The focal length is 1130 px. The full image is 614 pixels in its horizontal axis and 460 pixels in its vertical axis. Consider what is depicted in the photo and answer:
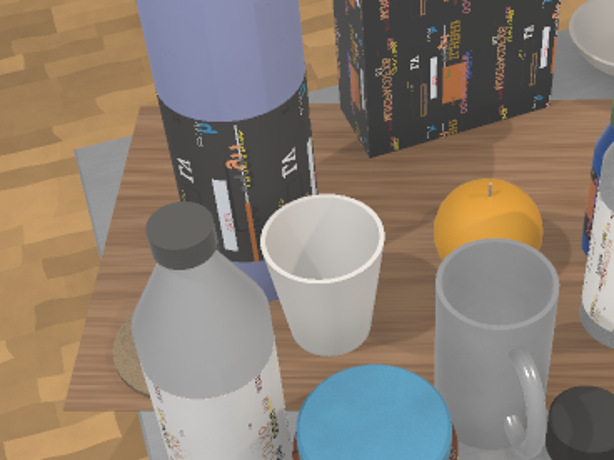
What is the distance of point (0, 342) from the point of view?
1.658 m

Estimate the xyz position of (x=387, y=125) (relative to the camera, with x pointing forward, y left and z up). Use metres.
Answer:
(0.815, -0.058, 0.075)

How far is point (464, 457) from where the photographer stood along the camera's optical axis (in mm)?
647

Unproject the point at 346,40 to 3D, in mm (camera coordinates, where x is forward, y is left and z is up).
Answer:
(800, -28, 134)

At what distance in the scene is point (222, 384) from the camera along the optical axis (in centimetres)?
53.2

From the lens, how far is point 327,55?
208.1 centimetres

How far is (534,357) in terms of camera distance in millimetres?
595

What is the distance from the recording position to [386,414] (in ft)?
1.816

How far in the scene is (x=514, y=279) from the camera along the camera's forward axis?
630 mm

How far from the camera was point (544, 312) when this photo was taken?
57.6cm

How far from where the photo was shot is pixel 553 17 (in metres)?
0.797
